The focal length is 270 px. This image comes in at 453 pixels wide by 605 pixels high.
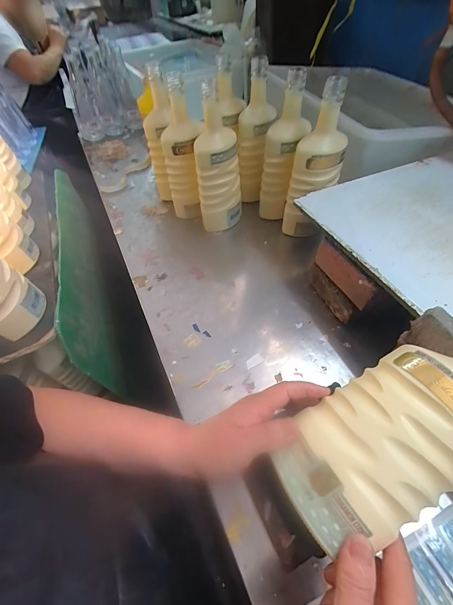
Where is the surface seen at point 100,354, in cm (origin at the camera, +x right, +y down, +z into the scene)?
(-26.8, 11.0, 56.5)

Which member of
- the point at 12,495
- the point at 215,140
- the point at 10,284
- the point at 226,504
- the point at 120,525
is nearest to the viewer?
the point at 12,495

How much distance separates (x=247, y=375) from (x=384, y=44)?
0.889 m

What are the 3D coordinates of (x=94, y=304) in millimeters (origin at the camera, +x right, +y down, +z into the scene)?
(-302, 5, 607)

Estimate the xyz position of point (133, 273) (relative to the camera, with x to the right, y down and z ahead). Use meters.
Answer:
(-0.186, -0.057, 0.532)

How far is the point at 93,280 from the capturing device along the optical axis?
65.6cm

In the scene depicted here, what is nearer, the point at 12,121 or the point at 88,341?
the point at 88,341

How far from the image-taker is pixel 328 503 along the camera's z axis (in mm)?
201

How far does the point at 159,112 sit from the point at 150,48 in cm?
37.2

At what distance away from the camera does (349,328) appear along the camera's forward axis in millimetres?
425

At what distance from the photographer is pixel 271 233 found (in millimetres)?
583

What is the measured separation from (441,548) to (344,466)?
18.6 cm

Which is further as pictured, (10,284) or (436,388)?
(10,284)

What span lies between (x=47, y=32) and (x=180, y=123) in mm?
701

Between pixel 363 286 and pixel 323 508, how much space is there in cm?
26.2

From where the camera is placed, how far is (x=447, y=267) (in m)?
0.337

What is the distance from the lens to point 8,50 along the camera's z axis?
2.420ft

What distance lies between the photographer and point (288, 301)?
1.533ft

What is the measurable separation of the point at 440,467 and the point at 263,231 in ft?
1.598

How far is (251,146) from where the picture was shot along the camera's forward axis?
1.769ft

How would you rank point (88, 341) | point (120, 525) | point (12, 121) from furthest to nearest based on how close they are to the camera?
point (12, 121), point (88, 341), point (120, 525)

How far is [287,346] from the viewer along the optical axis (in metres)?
0.417

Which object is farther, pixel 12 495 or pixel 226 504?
pixel 226 504
